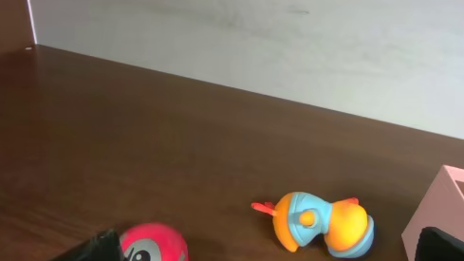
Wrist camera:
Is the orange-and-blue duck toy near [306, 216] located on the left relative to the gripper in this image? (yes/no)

No.

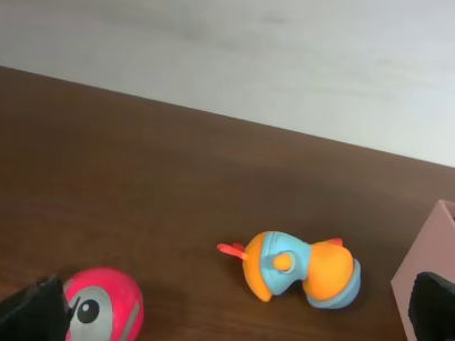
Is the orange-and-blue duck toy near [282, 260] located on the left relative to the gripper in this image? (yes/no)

No.

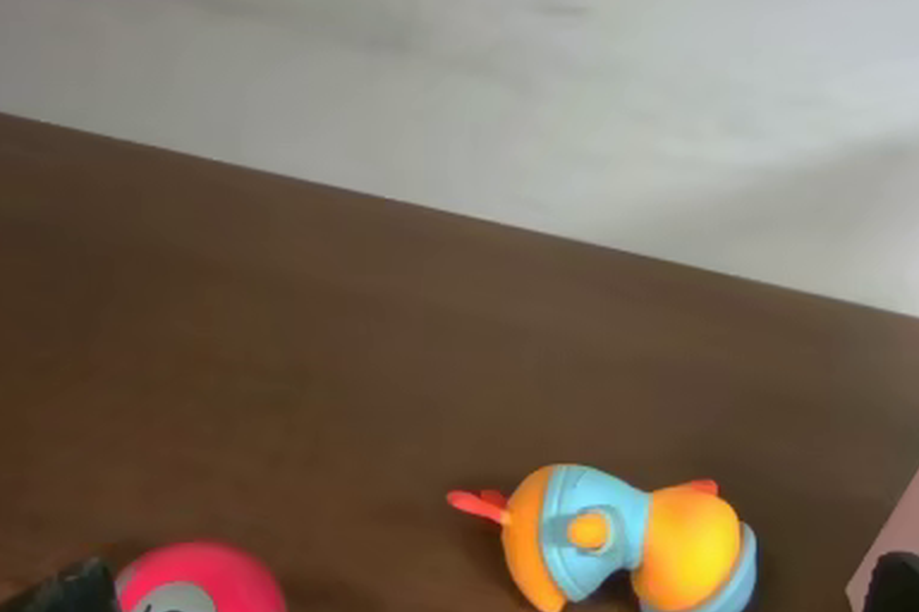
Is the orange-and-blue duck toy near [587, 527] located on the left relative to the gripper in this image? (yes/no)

No.

